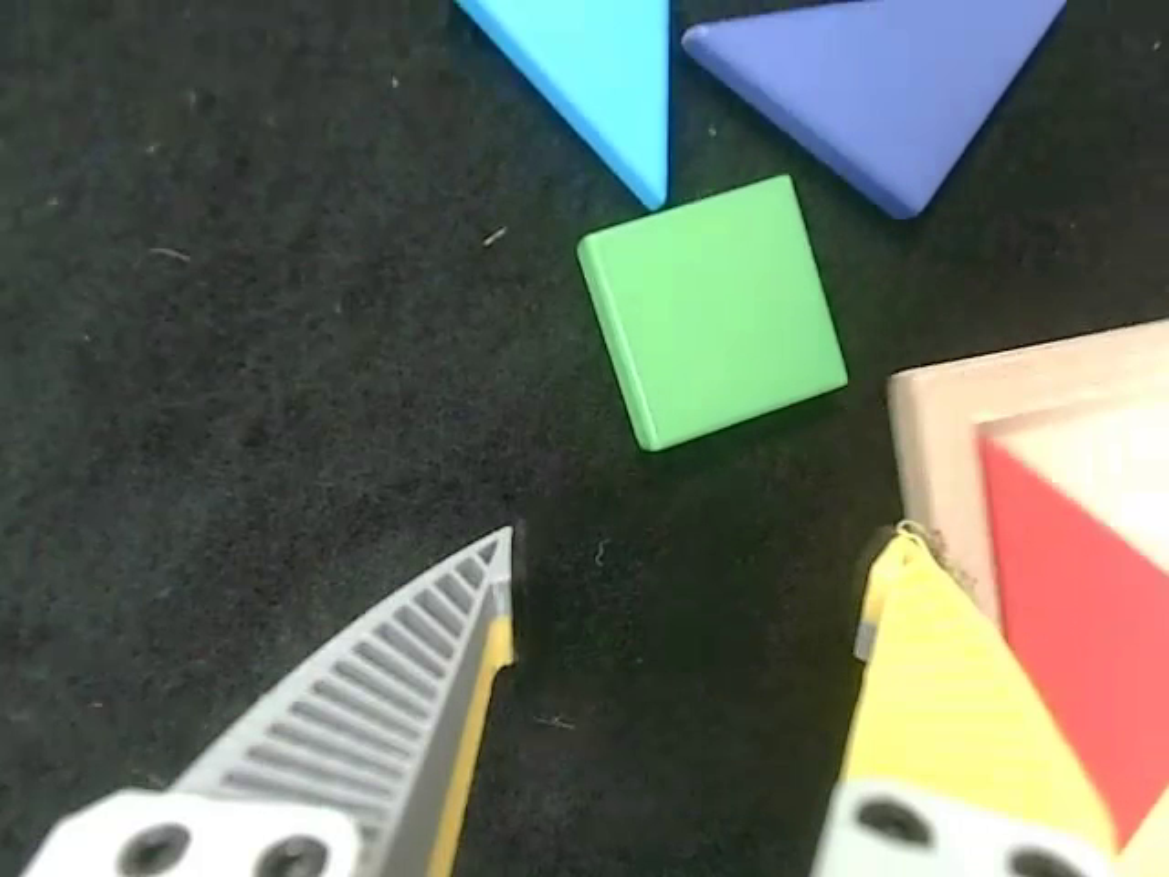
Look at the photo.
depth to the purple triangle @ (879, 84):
13cm.
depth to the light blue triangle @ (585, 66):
13cm.
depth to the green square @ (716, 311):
13cm.
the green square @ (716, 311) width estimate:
4cm.
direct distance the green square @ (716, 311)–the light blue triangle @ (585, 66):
4cm.
